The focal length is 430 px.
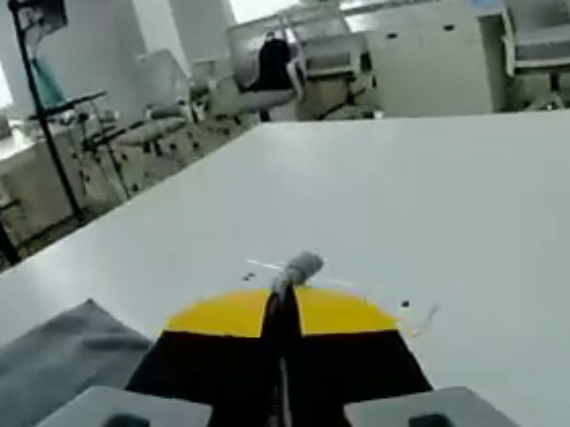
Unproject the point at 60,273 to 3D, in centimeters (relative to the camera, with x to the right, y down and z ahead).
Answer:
(-41.3, 13.6, 72.7)

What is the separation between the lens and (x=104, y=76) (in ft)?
14.944

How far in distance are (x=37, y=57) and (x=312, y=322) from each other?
2.118m

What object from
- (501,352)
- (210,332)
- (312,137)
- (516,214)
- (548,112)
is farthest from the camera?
(312,137)

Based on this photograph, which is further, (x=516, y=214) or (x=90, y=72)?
(x=90, y=72)

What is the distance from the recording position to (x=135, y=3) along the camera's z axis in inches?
167.47

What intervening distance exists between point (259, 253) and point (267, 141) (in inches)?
20.70

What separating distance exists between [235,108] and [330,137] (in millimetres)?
1911

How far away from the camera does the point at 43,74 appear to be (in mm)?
1733

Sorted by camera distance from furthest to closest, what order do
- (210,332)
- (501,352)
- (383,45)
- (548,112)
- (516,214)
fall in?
(383,45) > (548,112) > (516,214) > (501,352) > (210,332)

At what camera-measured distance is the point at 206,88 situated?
3709 millimetres

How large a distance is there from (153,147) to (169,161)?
0.228 meters

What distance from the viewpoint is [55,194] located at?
115.21 inches

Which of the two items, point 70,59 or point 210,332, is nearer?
point 210,332

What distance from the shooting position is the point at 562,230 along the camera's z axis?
47.6 cm

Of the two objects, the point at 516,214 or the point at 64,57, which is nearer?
the point at 516,214

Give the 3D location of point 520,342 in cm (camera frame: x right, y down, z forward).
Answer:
(22.7, 14.3, 36.8)

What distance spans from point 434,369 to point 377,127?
72.2 centimetres

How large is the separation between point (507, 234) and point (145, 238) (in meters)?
0.616

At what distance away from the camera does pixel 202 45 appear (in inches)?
169.21

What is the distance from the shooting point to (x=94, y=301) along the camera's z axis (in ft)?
2.054

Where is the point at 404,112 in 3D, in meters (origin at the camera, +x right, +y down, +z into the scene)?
(0.823, -0.664, 2.810)

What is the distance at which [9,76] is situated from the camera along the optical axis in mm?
3861
